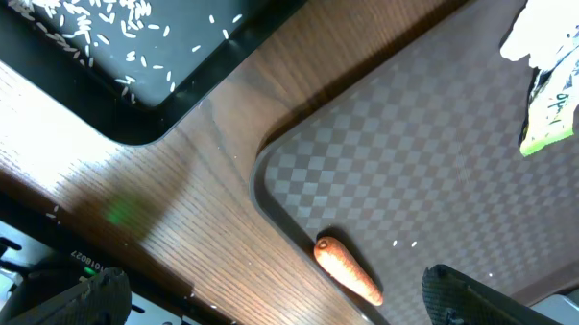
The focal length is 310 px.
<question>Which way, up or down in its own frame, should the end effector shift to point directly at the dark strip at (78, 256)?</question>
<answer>It's down.</answer>
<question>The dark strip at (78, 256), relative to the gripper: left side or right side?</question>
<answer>Left, as far as I can tell.</answer>
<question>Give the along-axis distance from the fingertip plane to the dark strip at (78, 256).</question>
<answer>The dark strip at (78, 256): 4.4 inches.</answer>
